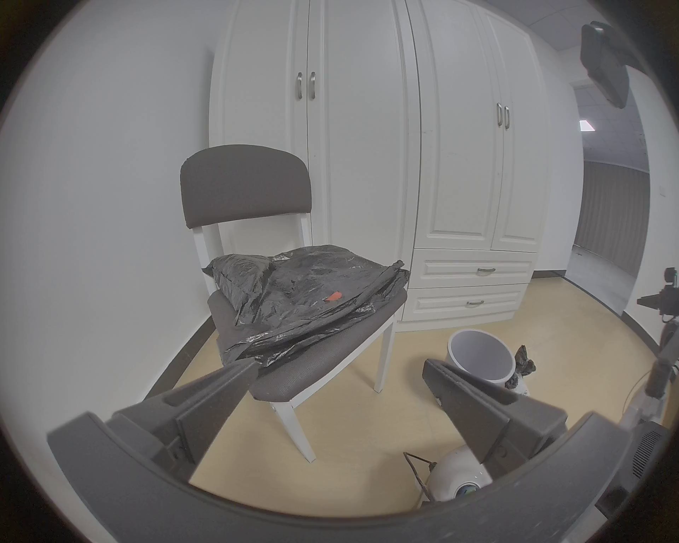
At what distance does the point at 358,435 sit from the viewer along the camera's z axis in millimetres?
448

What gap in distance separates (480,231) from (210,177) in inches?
38.07

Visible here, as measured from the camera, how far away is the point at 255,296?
0.254m

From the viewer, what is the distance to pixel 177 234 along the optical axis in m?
0.660

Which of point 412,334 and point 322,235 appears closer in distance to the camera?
point 322,235

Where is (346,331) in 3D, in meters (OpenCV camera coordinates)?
(0.012, 0.092, 0.283)

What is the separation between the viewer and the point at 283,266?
515mm

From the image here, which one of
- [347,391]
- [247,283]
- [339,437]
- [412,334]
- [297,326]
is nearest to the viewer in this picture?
[297,326]

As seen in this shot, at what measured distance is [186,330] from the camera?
69.2 cm

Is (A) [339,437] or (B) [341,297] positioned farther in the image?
(A) [339,437]

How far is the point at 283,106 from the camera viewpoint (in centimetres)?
48.5

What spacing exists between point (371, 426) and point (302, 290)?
1.652ft

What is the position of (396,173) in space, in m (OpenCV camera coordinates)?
(0.201, -0.349, 0.584)

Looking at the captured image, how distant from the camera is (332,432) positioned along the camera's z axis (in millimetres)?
458

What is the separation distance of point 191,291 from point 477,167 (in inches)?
54.40

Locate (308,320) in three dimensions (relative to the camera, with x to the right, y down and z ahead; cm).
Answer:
(-4.0, 6.2, 23.4)

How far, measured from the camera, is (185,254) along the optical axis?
0.713 metres

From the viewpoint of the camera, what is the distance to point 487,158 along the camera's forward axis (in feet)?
1.745

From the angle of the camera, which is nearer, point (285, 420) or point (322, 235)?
point (285, 420)

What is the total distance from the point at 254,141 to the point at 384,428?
3.500ft

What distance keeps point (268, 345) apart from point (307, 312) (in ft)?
0.286

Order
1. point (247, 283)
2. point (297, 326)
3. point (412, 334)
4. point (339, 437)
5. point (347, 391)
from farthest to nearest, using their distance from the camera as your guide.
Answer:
point (412, 334) → point (347, 391) → point (339, 437) → point (247, 283) → point (297, 326)

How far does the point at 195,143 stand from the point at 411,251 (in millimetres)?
1105
